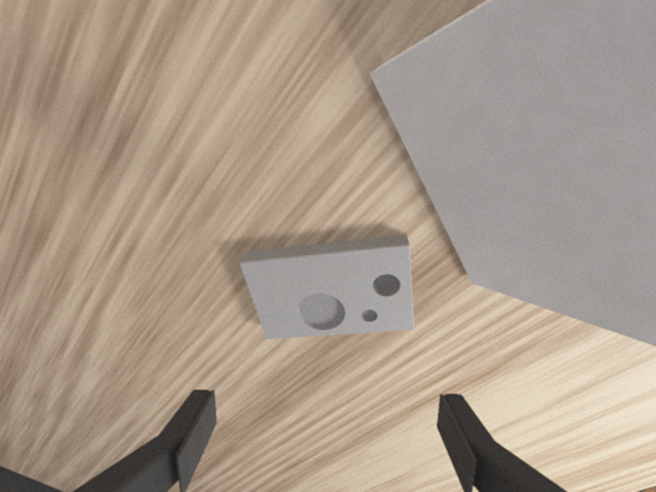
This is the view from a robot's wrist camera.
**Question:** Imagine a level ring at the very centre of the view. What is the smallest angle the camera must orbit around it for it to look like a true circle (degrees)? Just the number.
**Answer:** 30

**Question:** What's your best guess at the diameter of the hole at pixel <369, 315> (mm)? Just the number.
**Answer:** 11

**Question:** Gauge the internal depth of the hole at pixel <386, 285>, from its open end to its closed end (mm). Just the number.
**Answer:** 10

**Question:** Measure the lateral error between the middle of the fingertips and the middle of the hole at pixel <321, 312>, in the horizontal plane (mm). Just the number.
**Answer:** 31

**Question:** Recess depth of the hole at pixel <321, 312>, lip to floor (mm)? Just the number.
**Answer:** 5

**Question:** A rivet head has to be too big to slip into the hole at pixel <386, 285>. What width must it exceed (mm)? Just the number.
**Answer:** 17

